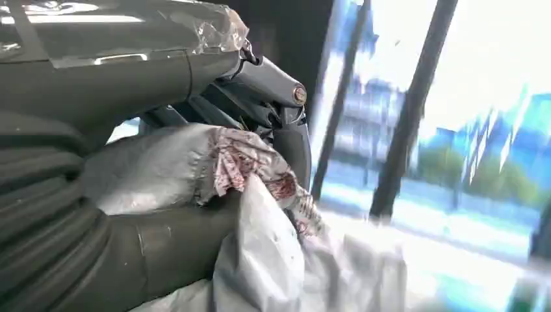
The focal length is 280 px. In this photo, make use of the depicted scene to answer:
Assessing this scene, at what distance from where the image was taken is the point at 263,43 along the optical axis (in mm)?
244

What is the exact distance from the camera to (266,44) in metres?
0.244

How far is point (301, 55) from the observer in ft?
0.784

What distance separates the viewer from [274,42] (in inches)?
9.52

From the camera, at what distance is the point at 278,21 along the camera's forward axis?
0.237 metres

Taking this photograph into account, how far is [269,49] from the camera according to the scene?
0.244 metres

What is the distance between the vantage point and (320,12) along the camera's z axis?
0.749 feet
